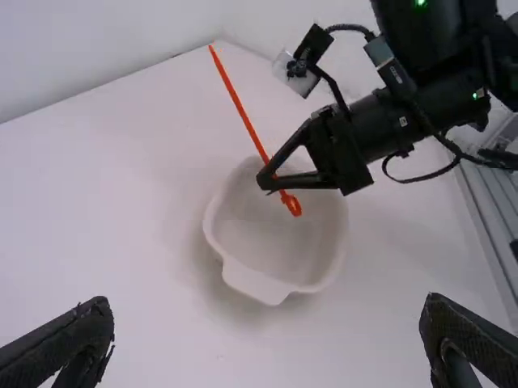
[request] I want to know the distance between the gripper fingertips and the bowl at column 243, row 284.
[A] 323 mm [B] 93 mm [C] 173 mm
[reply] C
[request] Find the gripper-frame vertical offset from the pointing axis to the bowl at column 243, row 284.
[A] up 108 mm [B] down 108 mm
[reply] B
